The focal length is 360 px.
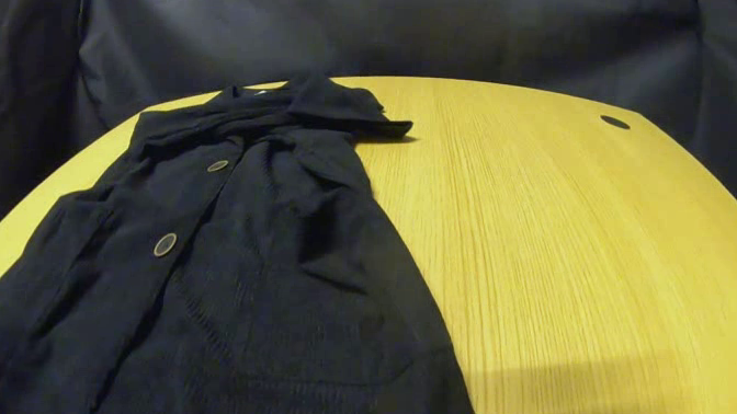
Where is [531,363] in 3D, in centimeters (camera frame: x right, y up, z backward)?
(8.5, -8.3, -15.4)

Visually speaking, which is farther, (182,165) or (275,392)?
(182,165)

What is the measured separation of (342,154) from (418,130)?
130 millimetres

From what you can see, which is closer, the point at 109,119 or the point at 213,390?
the point at 213,390

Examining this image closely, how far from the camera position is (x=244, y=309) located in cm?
19.0

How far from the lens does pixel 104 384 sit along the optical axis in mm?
142

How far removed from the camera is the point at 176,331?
0.582 ft

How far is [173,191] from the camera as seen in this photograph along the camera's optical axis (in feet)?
0.993

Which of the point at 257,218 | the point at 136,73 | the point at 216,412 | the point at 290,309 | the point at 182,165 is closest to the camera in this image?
the point at 216,412

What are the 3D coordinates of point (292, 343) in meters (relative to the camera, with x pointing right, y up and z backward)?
(-0.039, -0.077, -0.168)

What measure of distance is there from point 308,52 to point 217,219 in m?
0.676

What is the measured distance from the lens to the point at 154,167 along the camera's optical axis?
0.361 metres

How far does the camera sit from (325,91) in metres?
0.390

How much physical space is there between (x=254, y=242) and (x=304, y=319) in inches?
3.33

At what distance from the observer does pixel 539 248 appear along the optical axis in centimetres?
23.2

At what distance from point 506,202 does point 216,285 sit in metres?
0.226

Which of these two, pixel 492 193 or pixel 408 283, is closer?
pixel 408 283

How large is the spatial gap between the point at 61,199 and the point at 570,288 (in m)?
0.479

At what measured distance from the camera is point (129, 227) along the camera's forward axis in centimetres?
25.9

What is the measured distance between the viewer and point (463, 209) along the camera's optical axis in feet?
0.891

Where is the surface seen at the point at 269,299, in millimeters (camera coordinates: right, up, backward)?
(-57, -58, -195)

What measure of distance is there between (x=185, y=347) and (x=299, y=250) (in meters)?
0.099

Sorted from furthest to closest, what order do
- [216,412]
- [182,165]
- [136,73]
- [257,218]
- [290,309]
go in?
[136,73], [182,165], [257,218], [290,309], [216,412]
